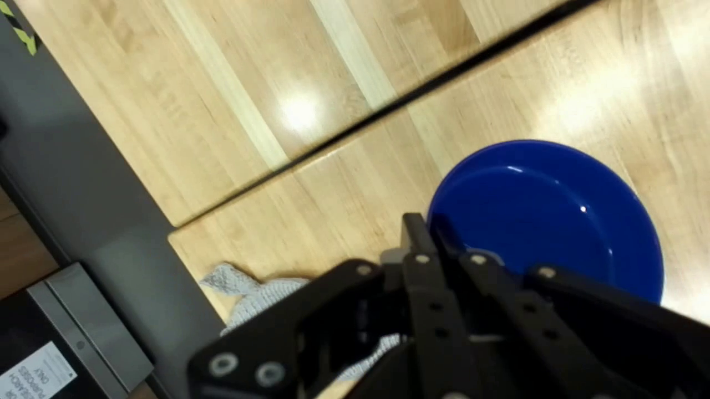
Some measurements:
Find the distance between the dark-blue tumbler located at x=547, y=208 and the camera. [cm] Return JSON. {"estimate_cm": 20.3}
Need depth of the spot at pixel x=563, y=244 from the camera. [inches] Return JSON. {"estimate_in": 8.0}
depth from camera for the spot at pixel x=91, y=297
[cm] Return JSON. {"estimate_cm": 212.6}
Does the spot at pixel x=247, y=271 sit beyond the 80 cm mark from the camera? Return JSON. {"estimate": false}
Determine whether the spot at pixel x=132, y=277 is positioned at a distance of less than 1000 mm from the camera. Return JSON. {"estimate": false}
